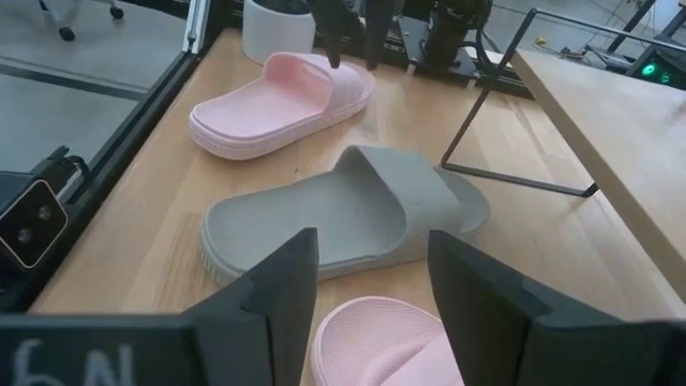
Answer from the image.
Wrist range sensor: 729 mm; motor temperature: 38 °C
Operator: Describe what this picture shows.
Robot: A robot gripper's dark fingers reach over a wooden tabletop holding pink and grey slide sandals, with a white cylindrical object, a wire-framed wooden stand and other equipment around them.
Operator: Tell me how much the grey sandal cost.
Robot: I can't tell its price from the photo.
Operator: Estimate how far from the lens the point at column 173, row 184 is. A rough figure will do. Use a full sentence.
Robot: The camera sees the point at column 173, row 184 at a depth of 12 inches.
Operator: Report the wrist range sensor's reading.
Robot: 729 mm
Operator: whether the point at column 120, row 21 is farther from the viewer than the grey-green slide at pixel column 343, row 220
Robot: yes
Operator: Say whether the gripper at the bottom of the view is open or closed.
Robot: The gripper is open.
